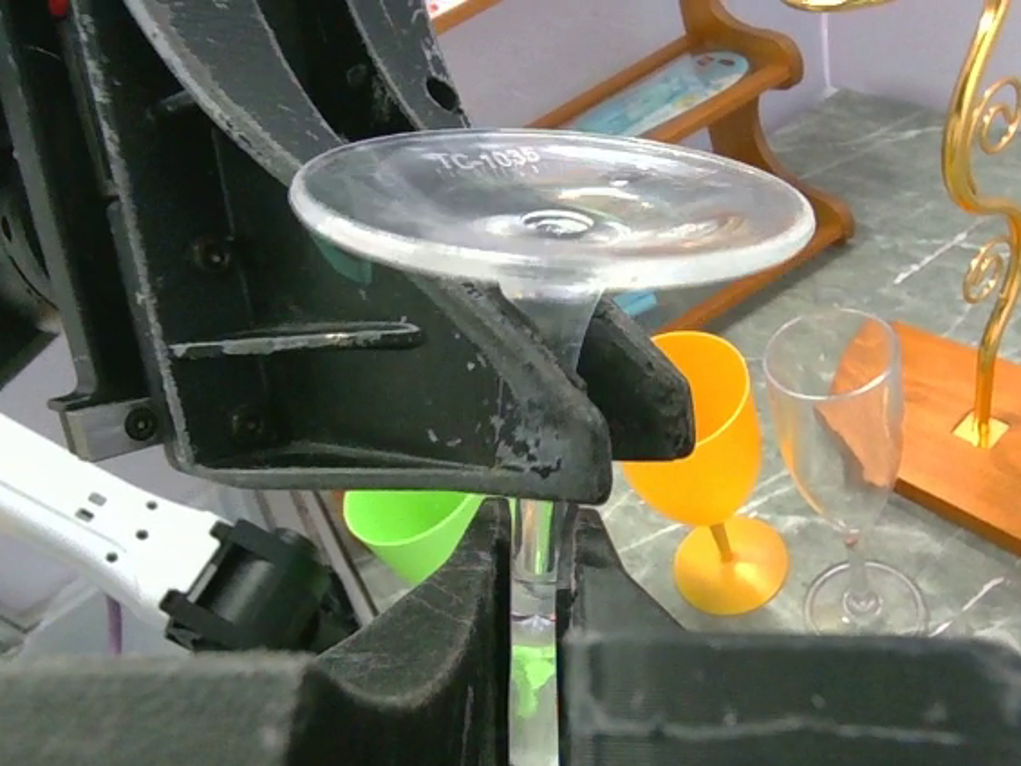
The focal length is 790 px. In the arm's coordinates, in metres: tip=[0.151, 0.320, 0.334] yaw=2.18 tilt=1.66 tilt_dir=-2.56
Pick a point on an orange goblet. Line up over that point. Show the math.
Orange goblet: pixel (696, 488)
Where the gripper would land: (549, 528)
Gap right in the picture ≈ 0.004 m
Gap up in the picture ≈ 0.167 m
Picture right, in the arm's axes = (cos(yaw), sin(yaw)) = (cos(2.18), sin(2.18)) = (-0.572, 0.820)
Picture up, in the arm's axes = (-sin(yaw), cos(yaw)) = (-0.820, -0.572)
Move = gap right × picture right + gap up × picture up = 0.004 × (-0.572, 0.820) + 0.167 × (-0.820, -0.572) = (-0.139, -0.092) m
Target = tip + move = (0.151, 0.320) + (-0.139, -0.092) = (0.012, 0.228) m
Length of the move = √((-0.139)² + (-0.092)²) = 0.167 m
Lined up to begin with (within 0.02 m)? 0.167 ≥ 0.02, so no
